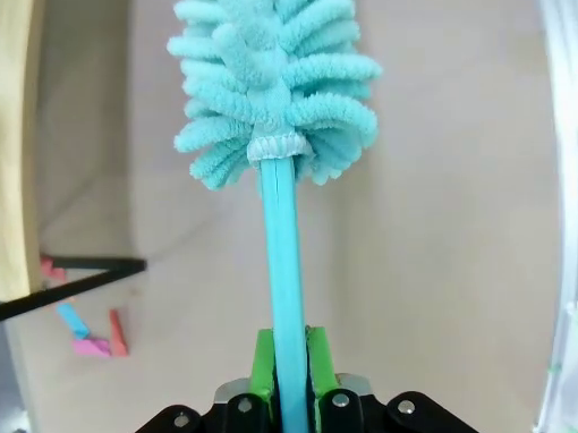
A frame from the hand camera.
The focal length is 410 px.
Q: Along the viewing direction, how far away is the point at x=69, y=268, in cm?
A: 40.7
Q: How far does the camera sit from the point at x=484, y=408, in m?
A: 0.337
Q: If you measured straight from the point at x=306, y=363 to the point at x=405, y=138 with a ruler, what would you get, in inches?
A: 10.5
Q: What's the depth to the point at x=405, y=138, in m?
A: 0.341
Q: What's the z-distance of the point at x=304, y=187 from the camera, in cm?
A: 35.8
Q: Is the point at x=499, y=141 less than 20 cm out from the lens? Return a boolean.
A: false
